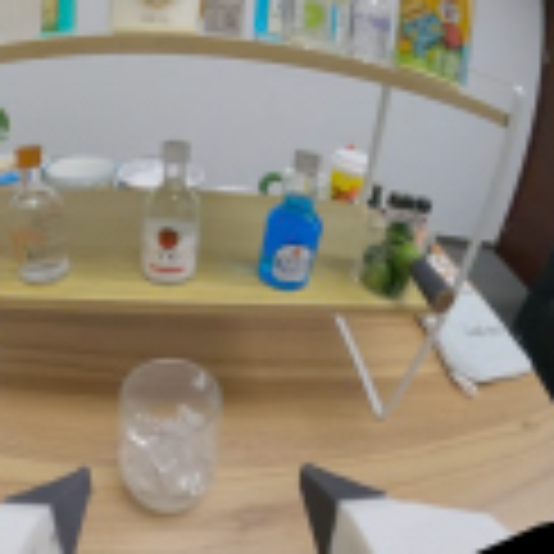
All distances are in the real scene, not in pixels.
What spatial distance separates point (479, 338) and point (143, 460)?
1.663ft

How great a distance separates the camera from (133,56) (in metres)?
1.636

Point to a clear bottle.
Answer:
[38, 215]

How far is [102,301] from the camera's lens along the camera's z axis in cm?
24.8

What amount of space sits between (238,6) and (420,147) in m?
1.354

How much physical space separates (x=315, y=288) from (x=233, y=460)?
176 millimetres

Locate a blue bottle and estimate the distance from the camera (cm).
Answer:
(292, 238), 27.2 cm

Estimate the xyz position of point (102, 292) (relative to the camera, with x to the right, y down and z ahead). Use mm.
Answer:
(-118, 11, 252)

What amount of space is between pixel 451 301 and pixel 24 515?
10.37 inches

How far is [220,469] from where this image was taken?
326 millimetres

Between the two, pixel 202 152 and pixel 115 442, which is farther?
pixel 202 152

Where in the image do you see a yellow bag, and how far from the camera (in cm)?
[433,15], 19.6 cm

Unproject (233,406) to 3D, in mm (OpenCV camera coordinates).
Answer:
(-40, 132, 389)

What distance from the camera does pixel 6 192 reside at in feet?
1.169

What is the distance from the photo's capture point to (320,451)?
14.35 inches

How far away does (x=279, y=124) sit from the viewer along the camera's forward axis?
2.023 meters

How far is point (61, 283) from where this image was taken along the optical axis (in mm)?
252

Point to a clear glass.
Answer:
(170, 433)

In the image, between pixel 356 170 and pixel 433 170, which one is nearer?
pixel 356 170

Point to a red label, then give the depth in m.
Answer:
[170,215], 0.244 m

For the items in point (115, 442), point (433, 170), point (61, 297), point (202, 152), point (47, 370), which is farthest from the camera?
point (433, 170)

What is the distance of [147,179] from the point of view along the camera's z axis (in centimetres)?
66.5
